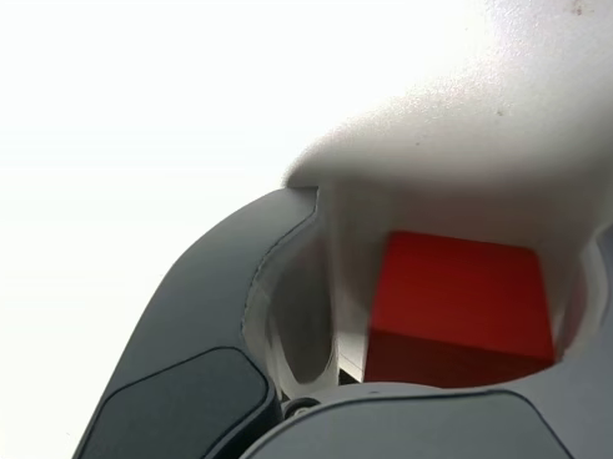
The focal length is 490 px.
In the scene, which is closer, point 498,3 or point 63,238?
point 498,3

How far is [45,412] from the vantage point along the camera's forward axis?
0.265 meters

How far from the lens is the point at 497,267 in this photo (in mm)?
123

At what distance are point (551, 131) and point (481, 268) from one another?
0.120 ft

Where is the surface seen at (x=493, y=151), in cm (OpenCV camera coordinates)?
(4.6, -1.9, 11.8)

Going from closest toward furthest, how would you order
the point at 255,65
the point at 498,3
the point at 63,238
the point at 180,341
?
the point at 180,341, the point at 498,3, the point at 255,65, the point at 63,238

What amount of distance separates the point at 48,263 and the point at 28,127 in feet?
0.193

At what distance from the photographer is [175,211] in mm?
156

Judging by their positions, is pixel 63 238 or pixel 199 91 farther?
pixel 63 238

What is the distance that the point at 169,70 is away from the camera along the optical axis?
0.129 metres

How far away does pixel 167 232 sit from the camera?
16.3 centimetres

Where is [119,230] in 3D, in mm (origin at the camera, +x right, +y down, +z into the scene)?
(-64, 0, 168)

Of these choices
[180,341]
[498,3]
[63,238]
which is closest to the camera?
[180,341]

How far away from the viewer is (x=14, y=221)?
18.0 centimetres

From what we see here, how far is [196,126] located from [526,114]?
0.085 m

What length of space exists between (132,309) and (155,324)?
0.386 feet

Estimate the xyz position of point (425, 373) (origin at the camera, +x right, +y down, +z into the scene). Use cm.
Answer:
(2.7, 3.3, 11.0)

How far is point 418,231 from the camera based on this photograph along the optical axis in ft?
0.447

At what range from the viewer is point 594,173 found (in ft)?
0.374

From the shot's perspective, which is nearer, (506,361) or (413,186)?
(506,361)

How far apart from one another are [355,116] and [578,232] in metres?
0.065

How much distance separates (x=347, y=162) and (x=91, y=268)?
0.364 feet

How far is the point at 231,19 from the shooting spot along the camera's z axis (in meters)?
0.117
